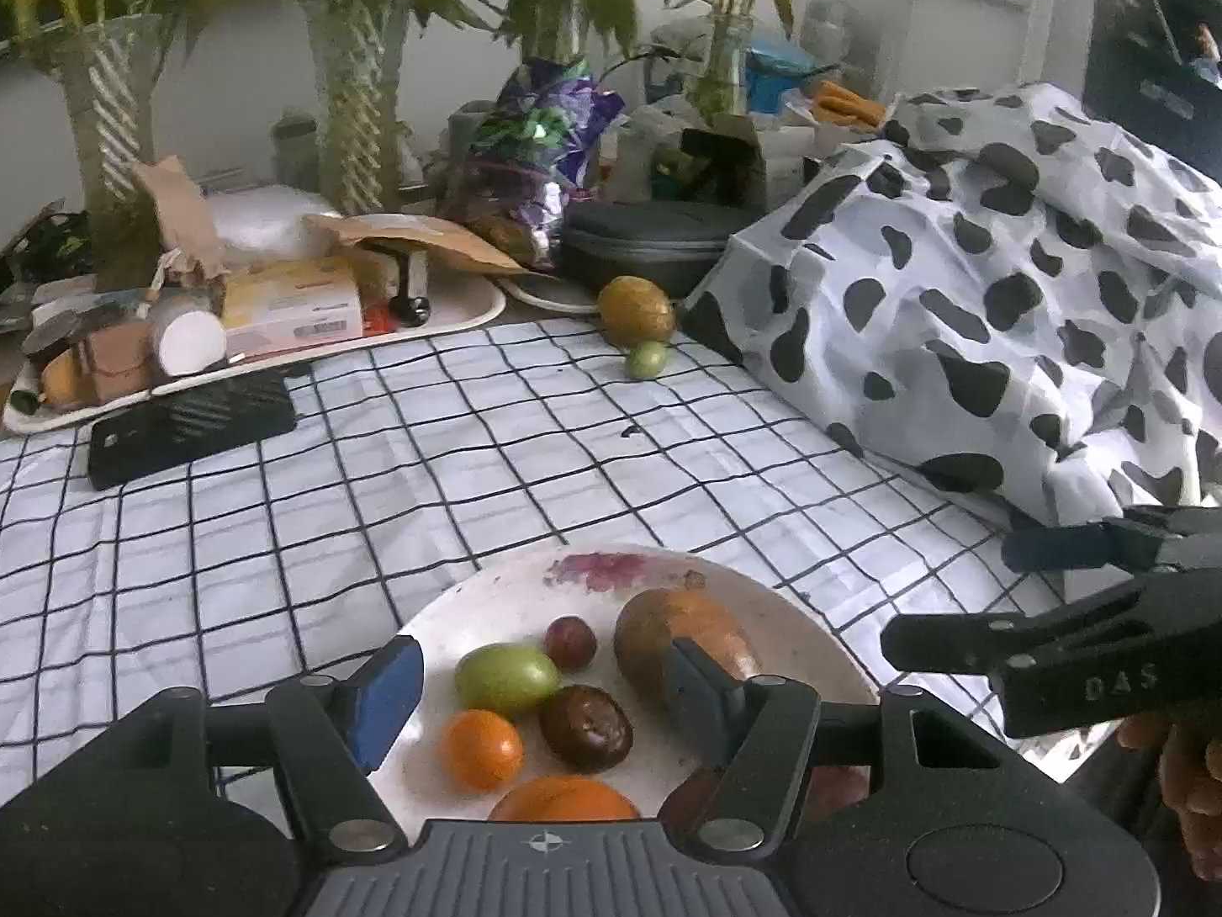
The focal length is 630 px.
Q: The green fruit seen at (509,681) — real length (m)?
A: 0.038 m
Q: I'm wondering whether the green fruit seen at (509,681) is less wide than 0.01 m.
A: Nope
Q: How far is the cow-print cloth from where the picture was taken (m)?
A: 0.453 m
Q: Which one is closer up, the green fruit seen at (509,681) or the cluttered white tray seen at (467,301)?
A: The green fruit
